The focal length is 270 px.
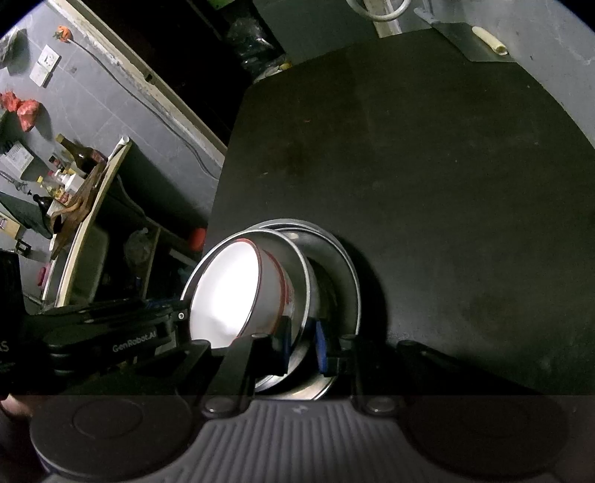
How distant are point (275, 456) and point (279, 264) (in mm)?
129

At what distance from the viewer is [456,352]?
0.167 meters

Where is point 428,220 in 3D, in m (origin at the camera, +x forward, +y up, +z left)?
(0.219, 0.032, -0.108)

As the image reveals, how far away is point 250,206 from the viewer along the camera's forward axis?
0.326m

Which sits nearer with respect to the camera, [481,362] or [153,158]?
[481,362]

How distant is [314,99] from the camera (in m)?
0.375

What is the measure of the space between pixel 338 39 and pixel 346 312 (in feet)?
3.816

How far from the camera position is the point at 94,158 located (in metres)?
0.826

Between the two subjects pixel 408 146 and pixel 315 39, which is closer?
pixel 408 146

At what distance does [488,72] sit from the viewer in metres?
0.255

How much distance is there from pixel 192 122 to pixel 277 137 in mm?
678

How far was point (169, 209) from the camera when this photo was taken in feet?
4.004

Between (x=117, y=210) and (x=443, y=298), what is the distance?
1219 millimetres

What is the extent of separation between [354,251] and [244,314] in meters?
0.122

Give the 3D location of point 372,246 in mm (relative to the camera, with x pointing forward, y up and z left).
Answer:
(234, 9, -60)

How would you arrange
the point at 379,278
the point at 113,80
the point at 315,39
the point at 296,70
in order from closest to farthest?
the point at 379,278
the point at 296,70
the point at 113,80
the point at 315,39

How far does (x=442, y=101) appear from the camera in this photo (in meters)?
0.267

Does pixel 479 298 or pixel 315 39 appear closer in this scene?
pixel 479 298

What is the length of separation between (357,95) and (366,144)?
111mm

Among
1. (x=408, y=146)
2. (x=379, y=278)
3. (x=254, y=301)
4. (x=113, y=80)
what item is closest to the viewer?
(x=254, y=301)

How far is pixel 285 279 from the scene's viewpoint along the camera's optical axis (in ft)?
0.522

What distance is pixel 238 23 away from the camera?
1.248 m

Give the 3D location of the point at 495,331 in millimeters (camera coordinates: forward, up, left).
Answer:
(160, -54, -138)
